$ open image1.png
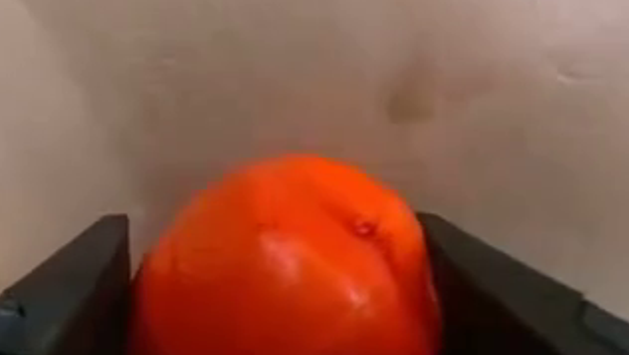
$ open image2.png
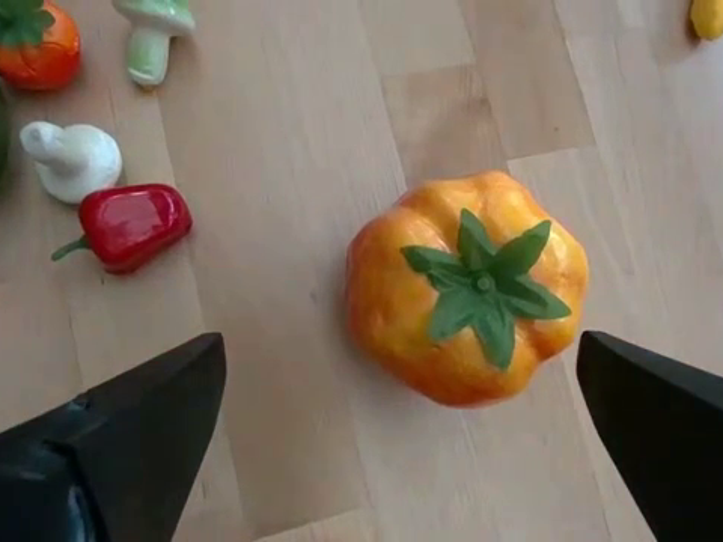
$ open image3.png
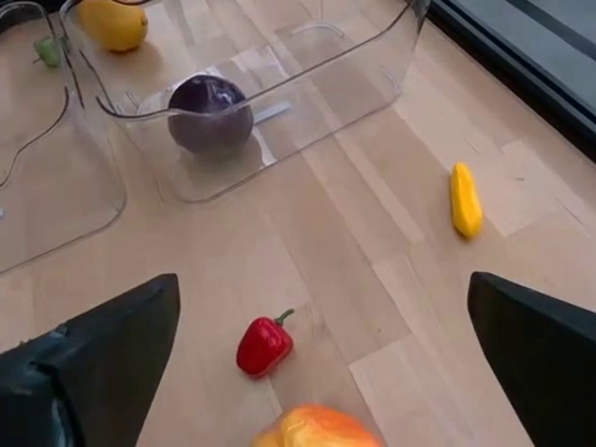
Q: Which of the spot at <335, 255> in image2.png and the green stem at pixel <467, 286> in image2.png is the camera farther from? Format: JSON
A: {"answer": "spot at <335, 255> in image2.png"}
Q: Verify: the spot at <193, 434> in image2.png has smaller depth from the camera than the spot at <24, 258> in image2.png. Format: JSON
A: {"answer": true}
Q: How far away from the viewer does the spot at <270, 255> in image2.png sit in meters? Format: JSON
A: {"answer_m": 0.197}
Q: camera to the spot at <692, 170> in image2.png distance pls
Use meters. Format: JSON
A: {"answer_m": 0.237}
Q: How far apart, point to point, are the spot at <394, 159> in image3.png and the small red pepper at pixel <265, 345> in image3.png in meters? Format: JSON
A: {"answer_m": 0.187}
